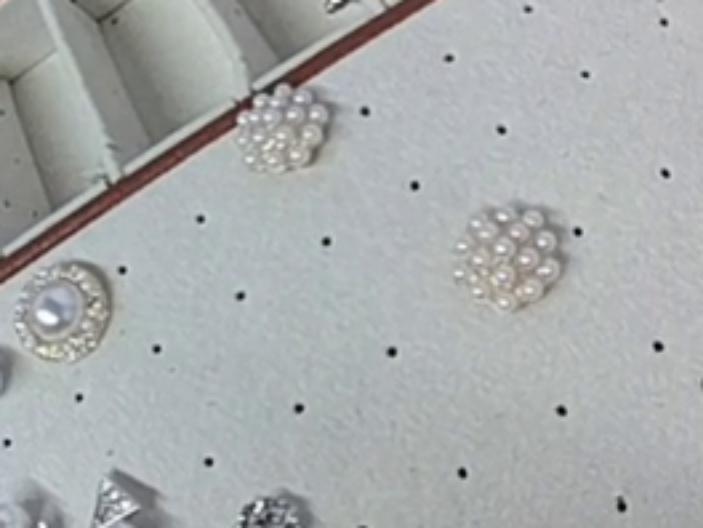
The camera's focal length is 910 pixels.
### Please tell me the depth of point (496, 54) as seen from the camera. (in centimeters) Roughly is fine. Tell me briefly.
Looking through the camera, point (496, 54) is about 13 centimeters away.

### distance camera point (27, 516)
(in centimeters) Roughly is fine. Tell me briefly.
From where the picture was taken, point (27, 516) is about 12 centimeters away.

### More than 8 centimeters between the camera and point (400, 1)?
Yep

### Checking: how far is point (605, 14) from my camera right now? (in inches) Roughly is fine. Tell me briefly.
Seen from the camera, point (605, 14) lies at a depth of 5 inches.

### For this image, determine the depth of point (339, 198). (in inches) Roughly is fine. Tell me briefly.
In this image, the depth of point (339, 198) is roughly 5 inches.

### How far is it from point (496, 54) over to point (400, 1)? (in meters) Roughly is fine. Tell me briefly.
The straight-line distance between point (496, 54) and point (400, 1) is 0.02 meters.

